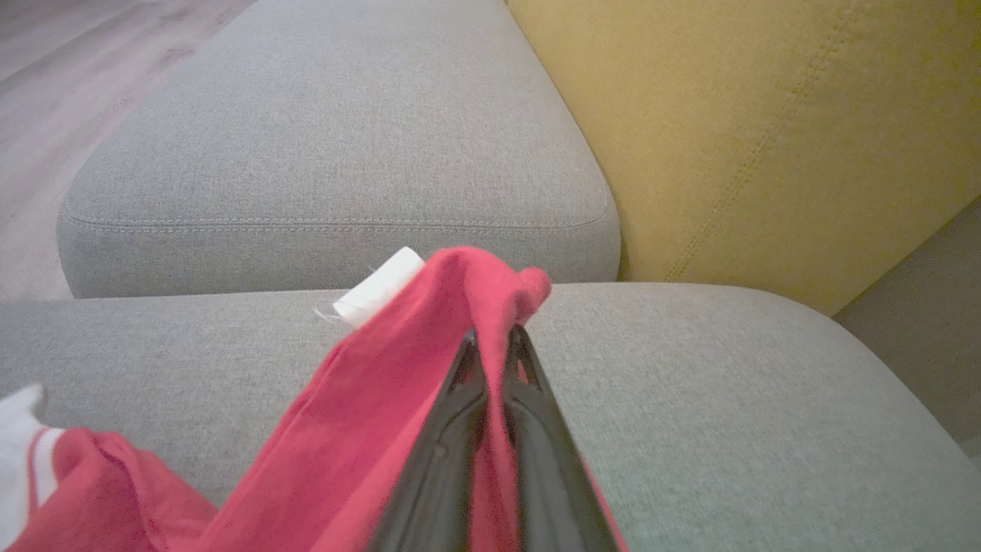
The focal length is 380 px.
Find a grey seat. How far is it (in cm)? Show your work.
Location: (359, 131)
Endpoints: (96, 151), (582, 135)
Apparent span = √((582 − 96)² + (151 − 135)²) = 486 px
Actual span ≈ 50.4 cm
Depth = focal length × actual span ÷ apparent span = 380 × 50.4 ÷ 486 = 39.4 cm
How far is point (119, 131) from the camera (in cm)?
35.2
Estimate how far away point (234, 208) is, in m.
0.32
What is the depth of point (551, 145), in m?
0.43
